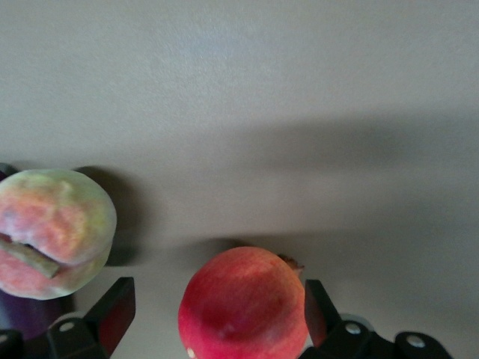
Sweeping the gripper from the image's right edge toward its left edge, which object does it meet first, the pomegranate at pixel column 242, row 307 or the peach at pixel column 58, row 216? Answer: The pomegranate
If the image is cropped to the columns between its left edge and the pomegranate's center, is the peach's center inside the crop? Answer: Yes
